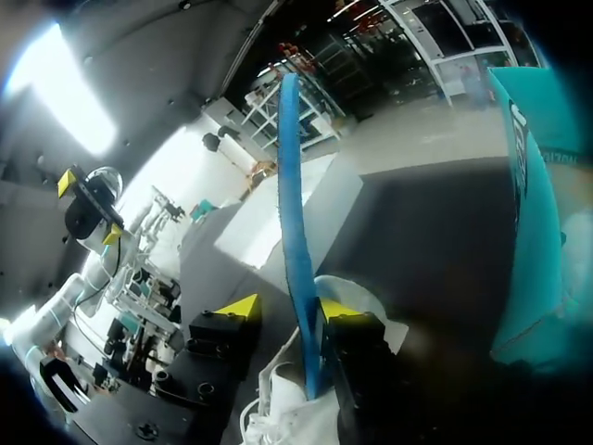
Now find how far the surface at <149, 91> is from the surface at <180, 128>. Use metres. about 1.47 m
In this photo, does the surface at <406, 274> lie less than 0.1 m from the point the shot was taken from? Return a boolean. false
Let me know whether the surface at <319, 152> is farther from the camera than 5 m. Return a boolean. false
How far is the surface at <249, 386> from me, looking through this camera (metres)? about 0.25 m
how far is the surface at <366, 119> from the surface at <359, 65> in real life
Use metres. about 1.74 m
Distance, the surface at <319, 152> to the surface at <249, 386> (metres)? about 3.66 m
